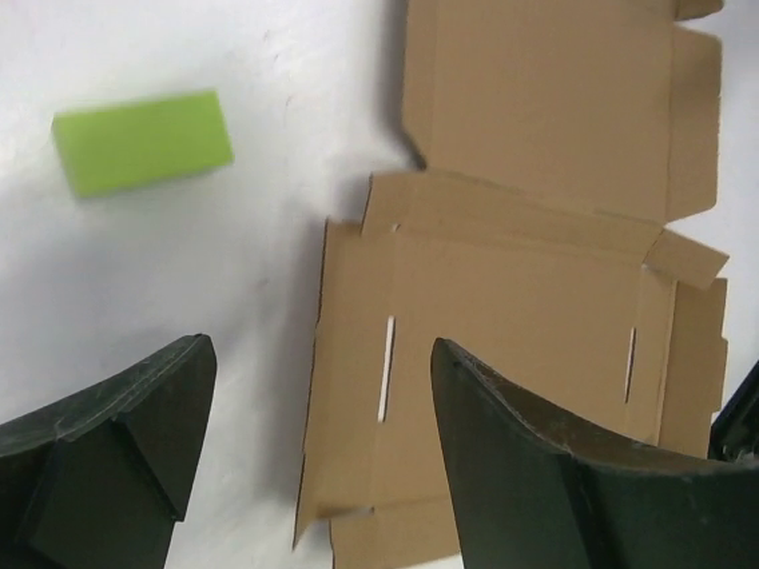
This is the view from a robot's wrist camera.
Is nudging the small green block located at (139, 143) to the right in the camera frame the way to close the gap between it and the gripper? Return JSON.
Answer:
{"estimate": "yes"}
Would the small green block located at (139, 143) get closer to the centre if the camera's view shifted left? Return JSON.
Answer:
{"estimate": "yes"}
